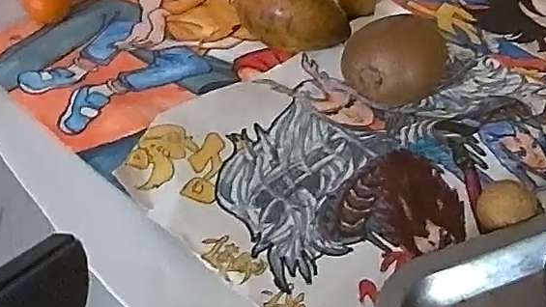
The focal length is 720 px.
direction to move the small tan fruit at (506, 205) to reach the brown oval fruit at (289, 9), left or right: left
Left/right direction to push the brown kiwi to the small tan fruit at (506, 205): right.
In the image, the empty metal tray at (504, 267) is, relative to the brown oval fruit at (289, 9), on the right.
